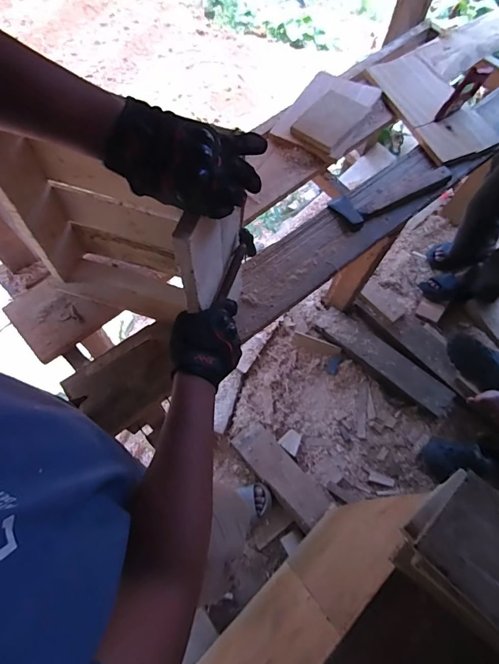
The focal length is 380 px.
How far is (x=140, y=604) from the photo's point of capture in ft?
1.037

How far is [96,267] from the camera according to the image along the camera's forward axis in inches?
34.08

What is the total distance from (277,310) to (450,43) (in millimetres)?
1147

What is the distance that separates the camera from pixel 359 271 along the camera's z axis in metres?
1.366

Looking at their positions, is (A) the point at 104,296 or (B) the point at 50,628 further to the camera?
(A) the point at 104,296

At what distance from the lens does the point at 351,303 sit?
60.75 inches

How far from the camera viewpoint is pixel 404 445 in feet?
4.594

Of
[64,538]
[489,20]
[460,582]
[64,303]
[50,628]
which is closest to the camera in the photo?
[50,628]

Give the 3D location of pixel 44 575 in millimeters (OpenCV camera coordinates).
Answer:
(-140, 167, 260)

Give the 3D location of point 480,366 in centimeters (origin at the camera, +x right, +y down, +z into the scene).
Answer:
(81.2, 12.1, 134.0)

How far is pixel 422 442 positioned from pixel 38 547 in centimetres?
139.8

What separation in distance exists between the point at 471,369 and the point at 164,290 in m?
1.142

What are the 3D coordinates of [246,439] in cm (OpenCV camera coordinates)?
(-1.0, 37.3, 131.9)

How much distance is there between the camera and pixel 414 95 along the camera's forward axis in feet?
3.607

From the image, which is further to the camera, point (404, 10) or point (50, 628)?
point (404, 10)

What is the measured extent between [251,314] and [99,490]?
538 mm

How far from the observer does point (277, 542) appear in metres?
1.245

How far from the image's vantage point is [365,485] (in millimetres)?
1329

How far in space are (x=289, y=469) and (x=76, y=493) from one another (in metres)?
1.029

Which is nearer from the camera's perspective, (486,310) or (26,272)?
(26,272)

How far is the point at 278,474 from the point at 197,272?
0.949 metres

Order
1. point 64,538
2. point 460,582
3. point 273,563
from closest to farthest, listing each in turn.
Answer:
point 64,538 < point 460,582 < point 273,563

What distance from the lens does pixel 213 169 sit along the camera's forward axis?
385 millimetres
